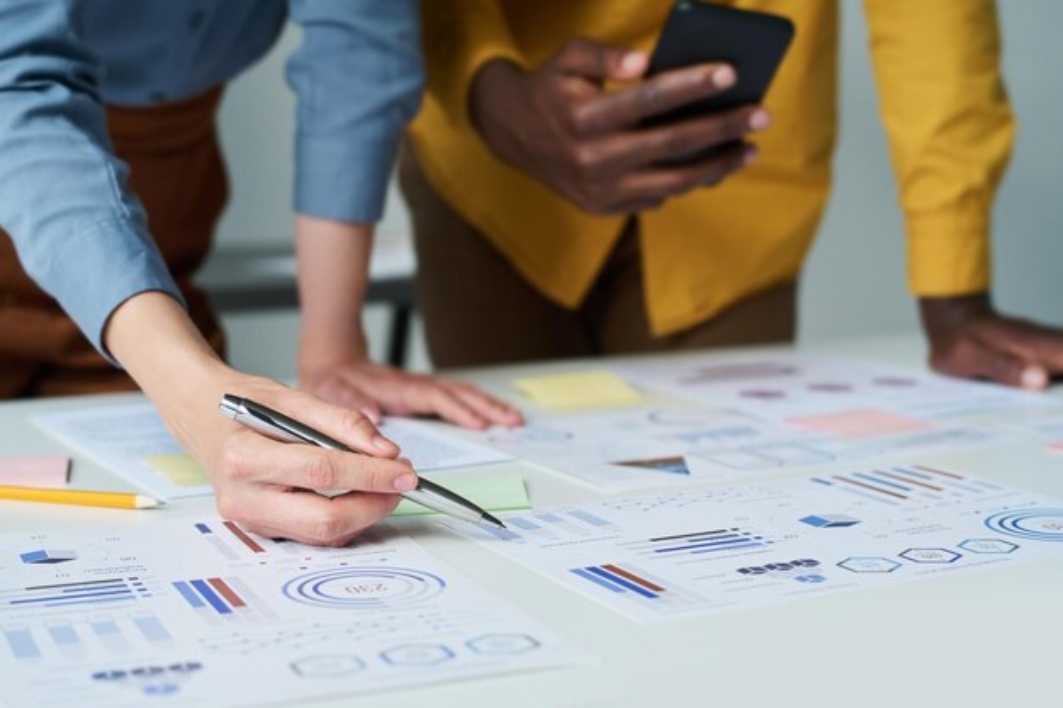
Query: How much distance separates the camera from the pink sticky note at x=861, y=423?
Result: ~1.41 m
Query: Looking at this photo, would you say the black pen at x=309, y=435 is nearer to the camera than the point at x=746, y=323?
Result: yep
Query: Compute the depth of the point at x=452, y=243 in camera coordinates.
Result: ~1.83 m
